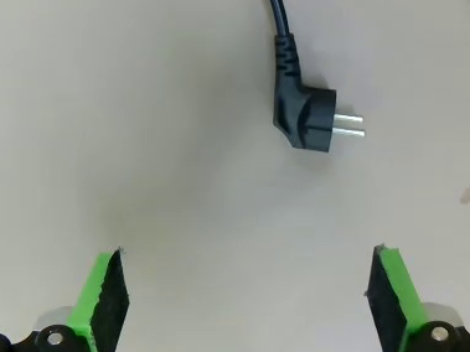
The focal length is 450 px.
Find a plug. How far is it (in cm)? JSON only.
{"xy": [305, 115], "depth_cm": 23.9}
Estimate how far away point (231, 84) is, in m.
0.260
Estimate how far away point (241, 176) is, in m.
0.271
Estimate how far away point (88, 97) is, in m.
0.254
